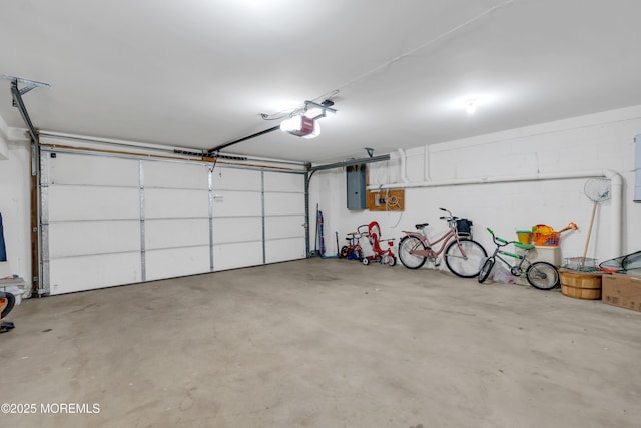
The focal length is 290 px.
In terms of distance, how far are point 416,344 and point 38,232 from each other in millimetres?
5549

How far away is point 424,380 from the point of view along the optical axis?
2.07m

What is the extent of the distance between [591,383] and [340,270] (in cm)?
433

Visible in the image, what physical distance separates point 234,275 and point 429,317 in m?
3.85

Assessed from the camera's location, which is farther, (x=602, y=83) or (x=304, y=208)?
(x=304, y=208)

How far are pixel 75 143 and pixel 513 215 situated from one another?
7359 mm

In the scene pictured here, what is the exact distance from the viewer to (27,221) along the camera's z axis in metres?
4.46

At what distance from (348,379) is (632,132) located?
16.0 feet

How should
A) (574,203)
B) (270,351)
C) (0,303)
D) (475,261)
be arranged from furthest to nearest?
(475,261) > (574,203) > (0,303) > (270,351)

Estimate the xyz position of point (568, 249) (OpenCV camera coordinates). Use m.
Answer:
(3.73, 0.53, 4.43)

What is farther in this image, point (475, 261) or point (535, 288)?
point (475, 261)

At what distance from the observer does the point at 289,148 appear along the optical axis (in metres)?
6.05

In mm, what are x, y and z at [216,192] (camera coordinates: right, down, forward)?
(-2229, -452, 6316)

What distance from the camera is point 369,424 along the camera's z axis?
1656 millimetres

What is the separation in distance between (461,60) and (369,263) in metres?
4.89

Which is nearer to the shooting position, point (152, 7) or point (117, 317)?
point (152, 7)

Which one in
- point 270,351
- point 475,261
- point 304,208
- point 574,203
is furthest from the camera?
point 304,208

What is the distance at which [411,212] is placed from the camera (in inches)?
250

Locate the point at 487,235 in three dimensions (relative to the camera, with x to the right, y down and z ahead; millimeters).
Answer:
(2991, 377, 5270)

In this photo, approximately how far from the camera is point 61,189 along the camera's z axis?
4695 millimetres

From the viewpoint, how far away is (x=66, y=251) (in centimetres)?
470

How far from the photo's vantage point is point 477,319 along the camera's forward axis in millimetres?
3207

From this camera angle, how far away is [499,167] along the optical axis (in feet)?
16.7
